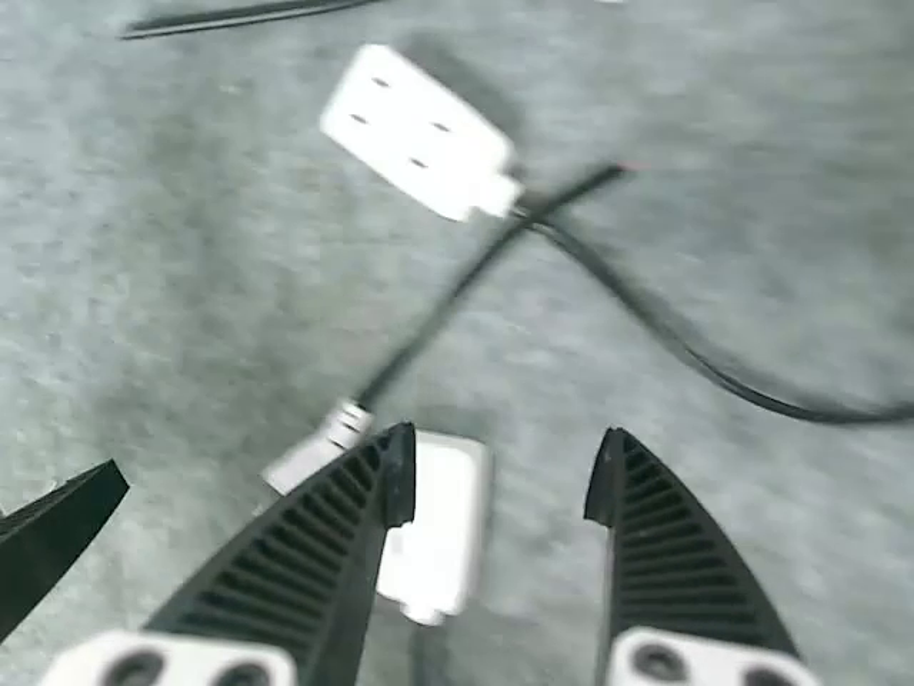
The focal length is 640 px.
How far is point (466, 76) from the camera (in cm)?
19.9
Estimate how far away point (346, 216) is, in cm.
21.4
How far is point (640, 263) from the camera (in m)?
0.189
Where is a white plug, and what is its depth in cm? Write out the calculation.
Position in the image: (392, 115)
Edge pixels: (394, 184), (457, 98)
Apparent span = √((457 - 394)² + (184 - 98)²) = 107 px
Physical span ≈ 3.2 cm
Distance from the camera = focal length × physical span / apparent span = 640 × 3.2 / 107 = 19.1 cm
